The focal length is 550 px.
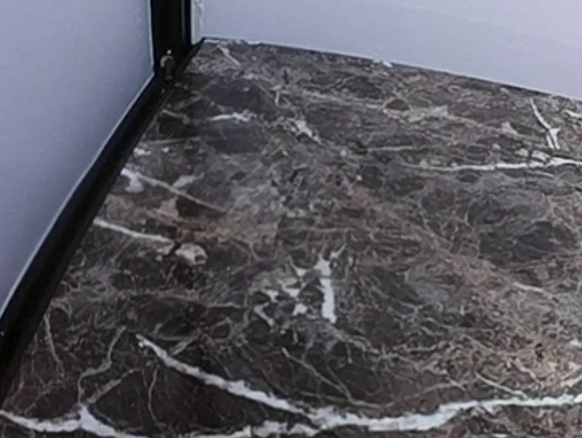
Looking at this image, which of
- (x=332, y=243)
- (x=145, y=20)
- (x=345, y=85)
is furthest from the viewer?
(x=145, y=20)

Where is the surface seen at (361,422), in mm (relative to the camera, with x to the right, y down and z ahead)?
(28, 85, 218)

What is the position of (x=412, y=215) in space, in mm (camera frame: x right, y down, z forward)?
(70, -2, 311)

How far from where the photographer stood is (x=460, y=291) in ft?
0.89

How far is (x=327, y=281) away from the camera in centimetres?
27.2

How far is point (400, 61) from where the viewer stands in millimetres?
477

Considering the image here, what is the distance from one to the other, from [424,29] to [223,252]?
29.0cm

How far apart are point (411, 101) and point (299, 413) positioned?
26.2 centimetres

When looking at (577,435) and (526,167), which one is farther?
(526,167)

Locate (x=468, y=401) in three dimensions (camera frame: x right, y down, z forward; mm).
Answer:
(78, 82, 226)

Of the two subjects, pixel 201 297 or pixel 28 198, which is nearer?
pixel 201 297

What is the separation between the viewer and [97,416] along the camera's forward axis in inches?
8.32

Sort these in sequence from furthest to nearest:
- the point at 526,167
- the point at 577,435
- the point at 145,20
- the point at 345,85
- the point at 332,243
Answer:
the point at 145,20 → the point at 345,85 → the point at 526,167 → the point at 332,243 → the point at 577,435

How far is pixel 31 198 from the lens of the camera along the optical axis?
0.31 m

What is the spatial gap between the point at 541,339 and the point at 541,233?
7.9 centimetres

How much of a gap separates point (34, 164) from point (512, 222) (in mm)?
289

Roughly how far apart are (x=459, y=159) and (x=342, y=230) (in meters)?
0.11

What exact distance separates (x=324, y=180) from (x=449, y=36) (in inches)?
8.60

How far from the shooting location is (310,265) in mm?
279

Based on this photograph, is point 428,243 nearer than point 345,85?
Yes

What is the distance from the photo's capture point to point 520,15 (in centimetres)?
42.4

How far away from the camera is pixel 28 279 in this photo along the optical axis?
28.4 cm

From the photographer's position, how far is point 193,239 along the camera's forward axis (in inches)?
11.29
